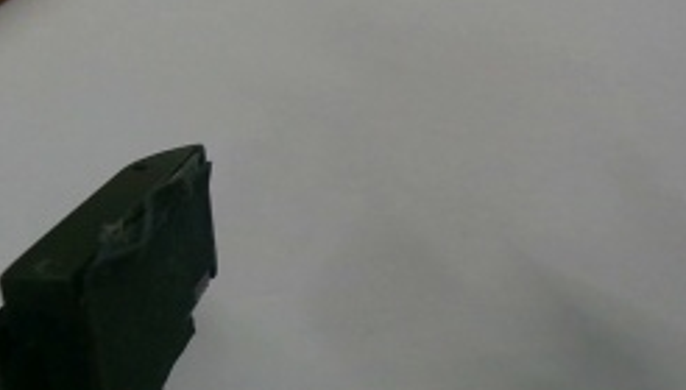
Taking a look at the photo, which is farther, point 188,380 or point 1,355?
point 188,380

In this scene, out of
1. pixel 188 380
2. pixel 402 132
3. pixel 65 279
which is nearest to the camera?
pixel 65 279

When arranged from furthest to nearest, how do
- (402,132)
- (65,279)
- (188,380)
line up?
(402,132) > (188,380) > (65,279)

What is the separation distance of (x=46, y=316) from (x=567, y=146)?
11.7cm

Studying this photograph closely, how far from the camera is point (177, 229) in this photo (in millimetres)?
84

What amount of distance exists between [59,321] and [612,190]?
0.116 m

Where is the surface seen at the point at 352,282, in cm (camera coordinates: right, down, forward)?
(0.2, 1.8, 13.1)

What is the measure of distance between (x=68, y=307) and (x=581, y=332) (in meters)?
0.097

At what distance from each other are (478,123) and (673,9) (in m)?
0.072

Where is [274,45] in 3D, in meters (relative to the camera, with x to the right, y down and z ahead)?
(-0.018, -0.040, 0.163)

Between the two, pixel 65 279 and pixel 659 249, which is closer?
pixel 65 279

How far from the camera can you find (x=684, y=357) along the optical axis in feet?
0.390

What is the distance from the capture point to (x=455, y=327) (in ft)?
0.412

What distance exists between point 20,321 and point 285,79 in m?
0.102

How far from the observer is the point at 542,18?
0.532ft

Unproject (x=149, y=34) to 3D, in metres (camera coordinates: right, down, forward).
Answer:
(-0.052, -0.044, 0.167)

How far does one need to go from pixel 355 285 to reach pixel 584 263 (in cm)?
5.0

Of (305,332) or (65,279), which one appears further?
(305,332)

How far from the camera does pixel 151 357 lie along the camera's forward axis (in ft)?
0.256

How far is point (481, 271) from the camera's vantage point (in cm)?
13.0

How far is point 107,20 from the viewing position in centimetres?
17.1

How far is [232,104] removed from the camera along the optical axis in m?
0.155

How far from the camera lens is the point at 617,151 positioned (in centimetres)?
14.1
